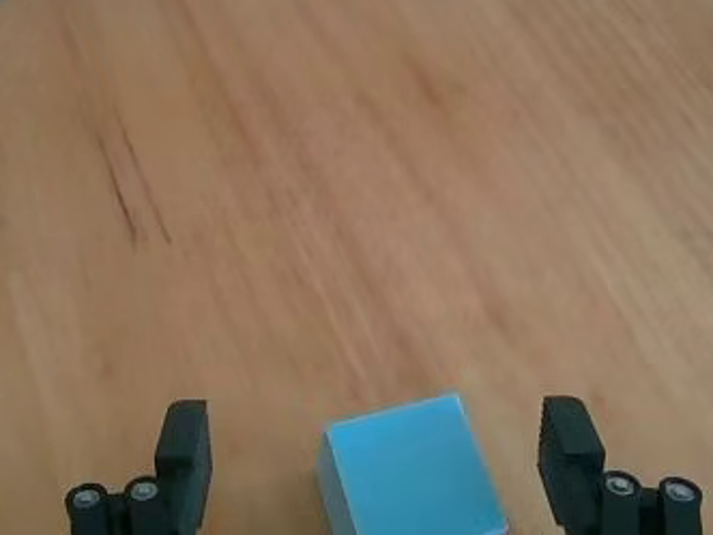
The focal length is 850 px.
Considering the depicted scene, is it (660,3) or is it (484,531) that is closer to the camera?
(484,531)

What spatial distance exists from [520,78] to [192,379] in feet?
0.477

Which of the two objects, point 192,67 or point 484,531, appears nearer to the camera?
point 484,531

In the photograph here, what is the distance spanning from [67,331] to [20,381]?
0.65 inches

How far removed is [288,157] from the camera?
9.83 inches

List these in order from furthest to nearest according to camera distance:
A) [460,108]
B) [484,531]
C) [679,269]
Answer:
1. [460,108]
2. [679,269]
3. [484,531]

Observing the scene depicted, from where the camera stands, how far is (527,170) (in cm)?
25.7

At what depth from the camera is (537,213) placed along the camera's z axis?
0.818 feet

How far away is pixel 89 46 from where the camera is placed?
0.263 meters

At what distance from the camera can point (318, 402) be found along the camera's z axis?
0.214 metres

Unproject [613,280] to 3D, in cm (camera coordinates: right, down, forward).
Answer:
(7.2, 0.3, 24.0)

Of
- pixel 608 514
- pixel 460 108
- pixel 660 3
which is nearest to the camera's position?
pixel 608 514

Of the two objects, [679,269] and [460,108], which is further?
[460,108]

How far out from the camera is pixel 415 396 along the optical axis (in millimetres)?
217

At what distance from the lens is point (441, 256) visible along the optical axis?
0.239 meters

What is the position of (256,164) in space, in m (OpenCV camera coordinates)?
(-0.030, -0.031, 0.248)

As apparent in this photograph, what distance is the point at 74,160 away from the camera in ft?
0.790

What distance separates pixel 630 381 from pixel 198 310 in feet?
0.376

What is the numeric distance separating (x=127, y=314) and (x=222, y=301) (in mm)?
25

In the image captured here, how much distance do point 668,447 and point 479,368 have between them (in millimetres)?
50

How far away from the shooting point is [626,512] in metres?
0.140

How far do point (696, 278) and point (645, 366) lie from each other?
34 millimetres

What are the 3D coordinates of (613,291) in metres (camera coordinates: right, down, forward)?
(0.071, 0.006, 0.239)
